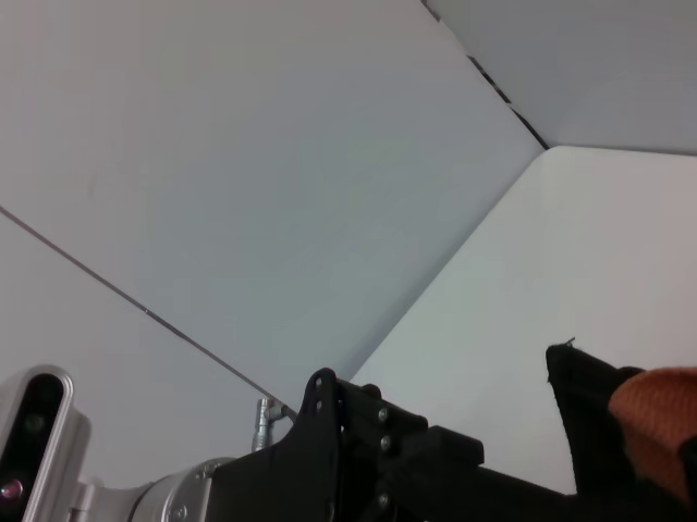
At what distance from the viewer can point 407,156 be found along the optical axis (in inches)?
28.42

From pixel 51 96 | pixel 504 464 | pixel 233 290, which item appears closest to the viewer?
pixel 504 464

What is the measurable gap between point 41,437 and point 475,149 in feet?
1.976

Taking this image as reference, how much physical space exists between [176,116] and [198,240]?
118 millimetres

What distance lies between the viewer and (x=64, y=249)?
1.940 ft

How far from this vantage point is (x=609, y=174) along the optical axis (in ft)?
2.050

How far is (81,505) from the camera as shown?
27.0cm

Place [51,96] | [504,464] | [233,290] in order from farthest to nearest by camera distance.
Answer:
[233,290] → [51,96] → [504,464]

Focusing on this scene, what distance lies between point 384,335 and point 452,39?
33.5 centimetres

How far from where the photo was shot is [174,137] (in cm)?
61.3

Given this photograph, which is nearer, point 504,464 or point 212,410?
point 504,464

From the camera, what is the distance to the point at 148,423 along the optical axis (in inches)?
25.62

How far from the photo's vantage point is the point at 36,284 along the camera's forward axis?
586 millimetres

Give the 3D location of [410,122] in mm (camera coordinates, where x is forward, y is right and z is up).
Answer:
(716, 59, 153)

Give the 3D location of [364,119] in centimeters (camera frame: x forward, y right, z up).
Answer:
(69.1, 0.9, 15.1)

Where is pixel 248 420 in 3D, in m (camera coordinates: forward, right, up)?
(0.696, -0.112, -0.166)

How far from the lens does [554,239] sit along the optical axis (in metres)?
0.619

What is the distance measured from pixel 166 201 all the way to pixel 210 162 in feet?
0.184

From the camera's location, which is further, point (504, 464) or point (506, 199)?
point (506, 199)

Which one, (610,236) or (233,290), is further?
(233,290)

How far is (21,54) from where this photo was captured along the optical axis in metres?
0.547

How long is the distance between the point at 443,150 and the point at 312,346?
0.862 feet

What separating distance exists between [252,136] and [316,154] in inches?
2.74
